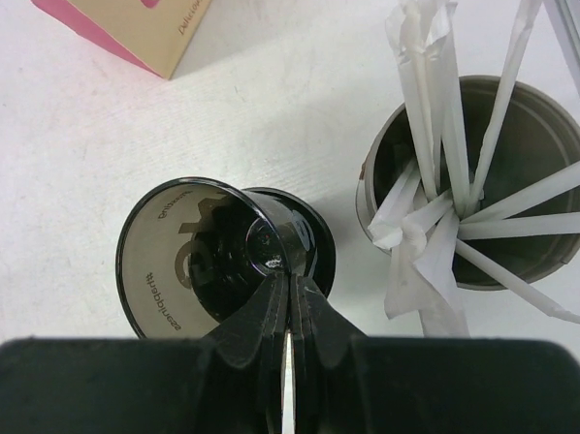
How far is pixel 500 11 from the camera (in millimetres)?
329

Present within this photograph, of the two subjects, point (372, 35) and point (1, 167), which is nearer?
point (372, 35)

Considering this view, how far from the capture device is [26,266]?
381 mm

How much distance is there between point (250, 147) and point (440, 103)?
0.680ft

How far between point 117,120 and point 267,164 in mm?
155

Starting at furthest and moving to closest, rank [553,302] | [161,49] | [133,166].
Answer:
[133,166] → [161,49] → [553,302]

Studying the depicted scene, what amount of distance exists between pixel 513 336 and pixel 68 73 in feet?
1.59

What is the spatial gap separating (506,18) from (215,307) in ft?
1.12

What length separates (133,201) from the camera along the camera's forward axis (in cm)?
36.8

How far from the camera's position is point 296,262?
0.541ft

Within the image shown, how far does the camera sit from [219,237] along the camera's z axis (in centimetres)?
23.7

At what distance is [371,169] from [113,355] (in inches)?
6.70

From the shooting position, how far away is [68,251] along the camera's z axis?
0.38 m

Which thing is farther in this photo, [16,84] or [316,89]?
[16,84]

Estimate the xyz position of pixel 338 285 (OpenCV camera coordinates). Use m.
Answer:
(0.043, 0.061, 0.343)

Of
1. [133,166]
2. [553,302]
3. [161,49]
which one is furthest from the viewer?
[133,166]

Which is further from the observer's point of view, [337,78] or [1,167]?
[1,167]

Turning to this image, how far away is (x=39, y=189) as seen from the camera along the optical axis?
14.97 inches

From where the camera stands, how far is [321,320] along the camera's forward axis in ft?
0.31

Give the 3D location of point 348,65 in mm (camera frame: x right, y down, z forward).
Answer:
(53, -137, 344)

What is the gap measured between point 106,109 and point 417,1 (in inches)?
13.02

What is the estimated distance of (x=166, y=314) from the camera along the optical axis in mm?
188

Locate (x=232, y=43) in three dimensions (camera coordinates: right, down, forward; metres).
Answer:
(-0.054, -0.164, 0.358)
